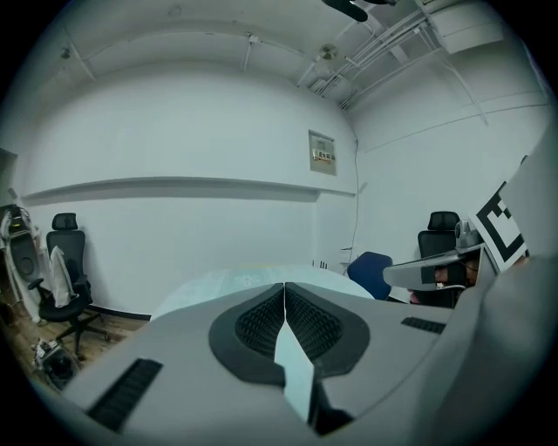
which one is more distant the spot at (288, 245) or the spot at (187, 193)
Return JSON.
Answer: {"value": "spot at (288, 245)"}
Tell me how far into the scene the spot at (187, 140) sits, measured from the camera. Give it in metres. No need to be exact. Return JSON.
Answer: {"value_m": 0.9}
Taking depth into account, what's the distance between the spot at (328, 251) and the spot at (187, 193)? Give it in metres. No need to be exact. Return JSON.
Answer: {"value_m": 1.7}
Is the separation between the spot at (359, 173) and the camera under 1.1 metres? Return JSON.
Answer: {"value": false}
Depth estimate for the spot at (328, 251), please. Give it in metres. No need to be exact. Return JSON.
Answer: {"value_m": 1.6}
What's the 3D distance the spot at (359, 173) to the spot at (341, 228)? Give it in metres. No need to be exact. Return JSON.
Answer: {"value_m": 0.9}
